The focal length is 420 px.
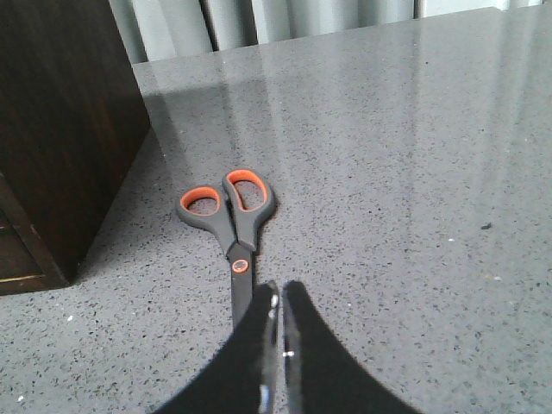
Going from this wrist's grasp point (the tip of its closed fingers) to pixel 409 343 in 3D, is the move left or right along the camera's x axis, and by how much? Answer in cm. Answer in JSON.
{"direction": "right", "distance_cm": 6.8}

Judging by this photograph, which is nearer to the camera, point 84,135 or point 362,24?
point 84,135

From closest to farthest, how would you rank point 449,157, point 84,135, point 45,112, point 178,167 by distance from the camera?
point 45,112, point 84,135, point 449,157, point 178,167

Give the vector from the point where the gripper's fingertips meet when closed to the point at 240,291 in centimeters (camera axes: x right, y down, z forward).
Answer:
(-2.5, 2.7, 14.7)

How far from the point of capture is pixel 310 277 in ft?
0.899

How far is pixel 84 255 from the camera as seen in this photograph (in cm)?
31.9

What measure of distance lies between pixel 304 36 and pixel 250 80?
0.198 m

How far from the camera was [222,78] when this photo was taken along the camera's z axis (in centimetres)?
61.0

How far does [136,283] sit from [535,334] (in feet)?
0.794

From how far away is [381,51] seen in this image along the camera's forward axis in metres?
0.602

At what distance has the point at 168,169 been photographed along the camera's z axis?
414 millimetres

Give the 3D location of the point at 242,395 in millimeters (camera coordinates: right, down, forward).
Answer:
(-6, 30, 65)

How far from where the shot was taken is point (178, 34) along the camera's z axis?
69.5cm

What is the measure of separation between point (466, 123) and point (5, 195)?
37.7 cm

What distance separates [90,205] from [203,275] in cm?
11.7

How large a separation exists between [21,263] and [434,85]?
43.5 centimetres

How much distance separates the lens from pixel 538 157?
0.343 meters

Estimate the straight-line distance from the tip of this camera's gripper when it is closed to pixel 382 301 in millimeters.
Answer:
149

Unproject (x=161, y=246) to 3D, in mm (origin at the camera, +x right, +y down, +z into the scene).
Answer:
(-89, 37, 321)

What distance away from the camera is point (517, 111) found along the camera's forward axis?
0.408 m

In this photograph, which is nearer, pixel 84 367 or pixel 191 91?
pixel 84 367

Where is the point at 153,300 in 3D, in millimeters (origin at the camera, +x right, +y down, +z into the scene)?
(-83, 67, 277)

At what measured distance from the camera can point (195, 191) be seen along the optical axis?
0.356 metres

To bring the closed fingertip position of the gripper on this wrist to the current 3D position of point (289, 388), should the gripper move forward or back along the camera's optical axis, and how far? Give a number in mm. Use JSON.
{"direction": "back", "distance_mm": 33}

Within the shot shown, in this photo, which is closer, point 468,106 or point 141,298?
point 141,298

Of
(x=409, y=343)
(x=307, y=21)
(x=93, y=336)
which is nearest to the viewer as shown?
(x=409, y=343)

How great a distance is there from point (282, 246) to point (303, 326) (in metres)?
0.215
